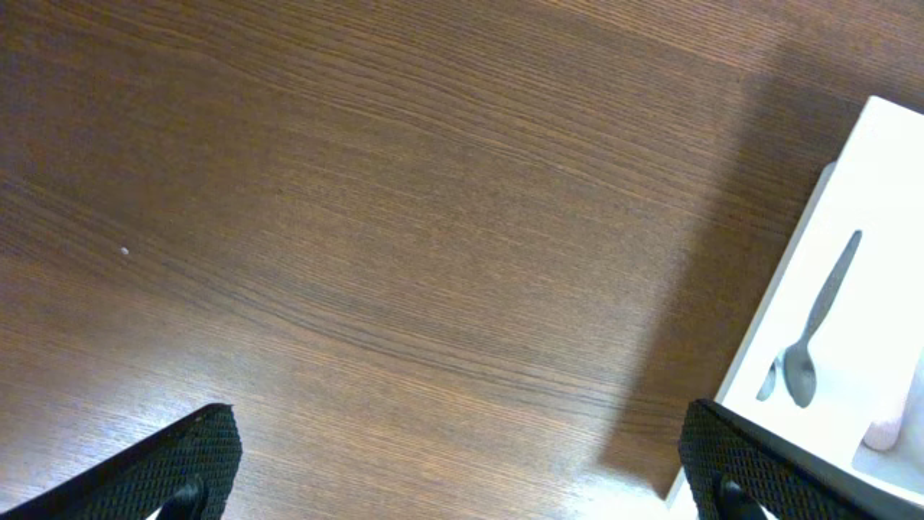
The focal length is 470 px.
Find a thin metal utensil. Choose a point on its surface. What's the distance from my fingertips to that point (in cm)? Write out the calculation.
Where the fingertips would meet: pixel (459, 427), depth ≈ 9.5 cm
Thin metal utensil: pixel (794, 363), depth ≈ 34.1 cm
Forward = object depth − fingertip depth = 34.1 − 9.5 = 24.6 cm
Right of the fingertips ≈ 24.4 cm
Down from the fingertips ≈ 4.1 cm
Straight-line distance = √(forward² + right² + down²) = √(24.6² + 24.4² + 4.1²) = 34.9 cm
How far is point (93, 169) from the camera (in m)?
0.331
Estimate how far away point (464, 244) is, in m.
0.337
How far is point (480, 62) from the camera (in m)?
0.319
